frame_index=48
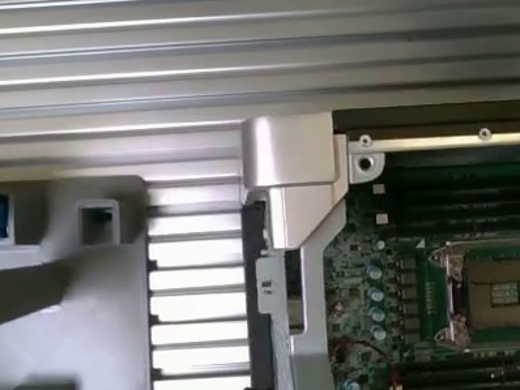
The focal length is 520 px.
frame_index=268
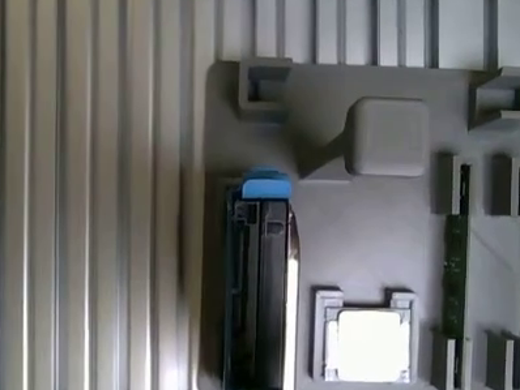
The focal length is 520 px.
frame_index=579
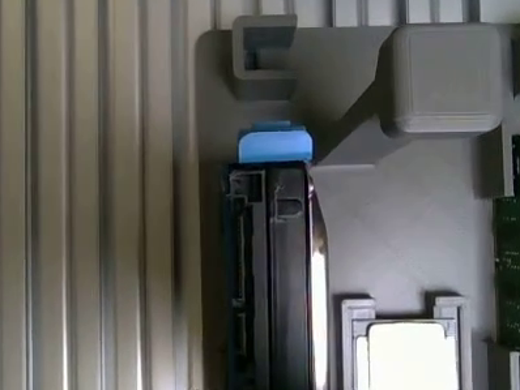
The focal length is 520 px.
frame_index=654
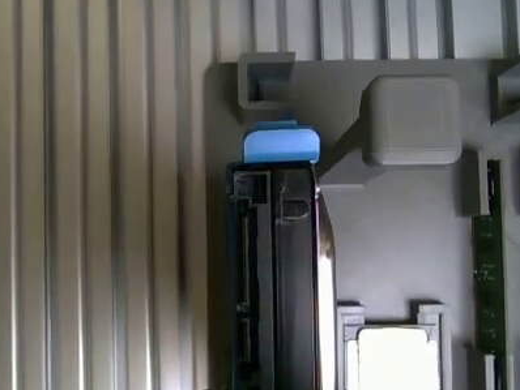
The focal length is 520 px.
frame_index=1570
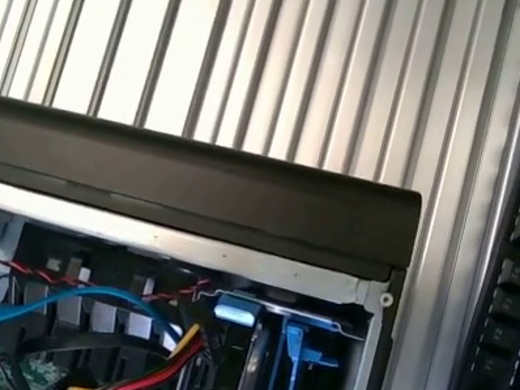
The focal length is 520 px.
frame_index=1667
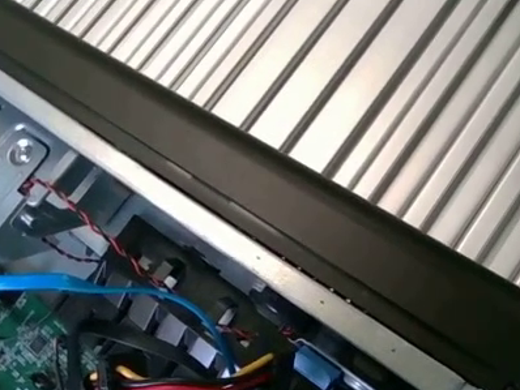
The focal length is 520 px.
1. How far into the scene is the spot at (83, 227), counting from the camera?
282 millimeters.
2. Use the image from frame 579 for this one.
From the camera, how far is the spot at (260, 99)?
273 millimeters.
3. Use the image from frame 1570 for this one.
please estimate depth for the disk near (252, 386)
211 millimeters.
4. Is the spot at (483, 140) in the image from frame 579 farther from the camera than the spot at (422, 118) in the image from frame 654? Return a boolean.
True
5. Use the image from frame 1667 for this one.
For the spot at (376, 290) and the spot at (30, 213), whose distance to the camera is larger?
The spot at (30, 213).
